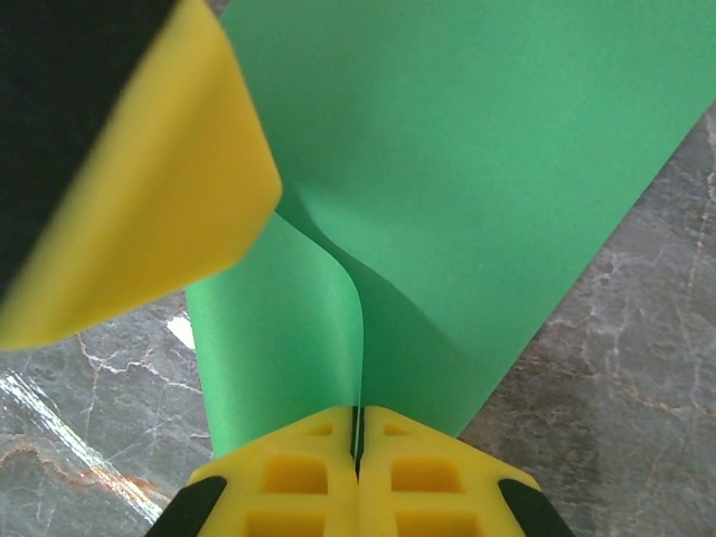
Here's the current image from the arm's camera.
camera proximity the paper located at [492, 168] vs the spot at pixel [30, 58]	the spot at pixel [30, 58]
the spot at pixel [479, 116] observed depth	8.7 cm
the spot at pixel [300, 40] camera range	9.6 cm
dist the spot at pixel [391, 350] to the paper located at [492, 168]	4.2 cm
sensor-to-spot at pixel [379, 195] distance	9.2 cm
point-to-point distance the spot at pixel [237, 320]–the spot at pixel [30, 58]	7.2 cm
